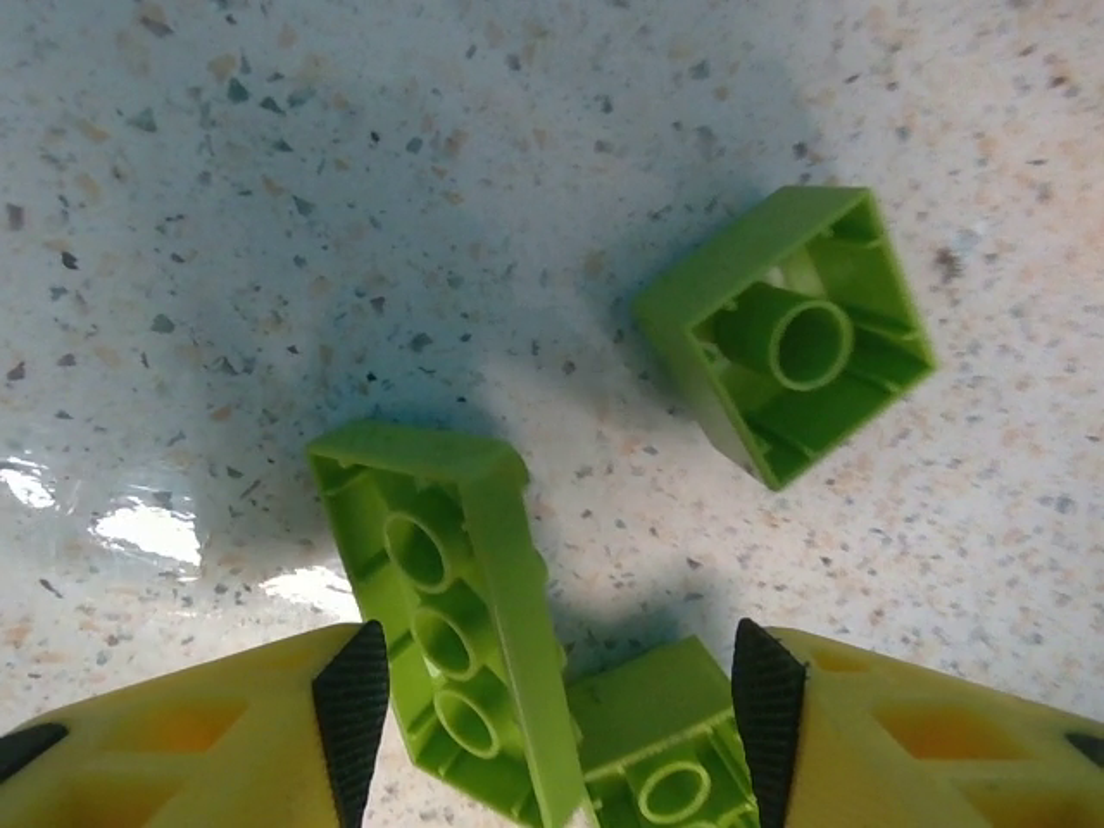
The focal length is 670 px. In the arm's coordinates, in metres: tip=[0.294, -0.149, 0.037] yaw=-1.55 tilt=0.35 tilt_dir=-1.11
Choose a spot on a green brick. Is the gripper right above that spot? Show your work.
Green brick: at (452, 623)
Going straight down, the gripper lands at: (556, 650)
Offset right in the image: about -0.014 m
Offset up in the image: about 0.004 m
Image right, in the arm's axes = (cos(yaw), sin(yaw)) = (cos(-1.55), sin(-1.55)) = (0.021, -1.000)
Image up, in the arm's axes = (-sin(yaw), cos(yaw)) = (1.000, 0.021)
Move = offset right * image right + offset up * image up = -0.014 * (0.021, -1.000) + 0.004 * (1.000, 0.021) = (0.004, 0.014) m
New position = tip + move = (0.294, -0.149) + (0.004, 0.014) = (0.298, -0.135) m
Length of the move = sqrt(0.004^2 + 0.014^2) = 0.015 m
Lined up (within 0.02 m)? 0.015 < 0.02, so yes
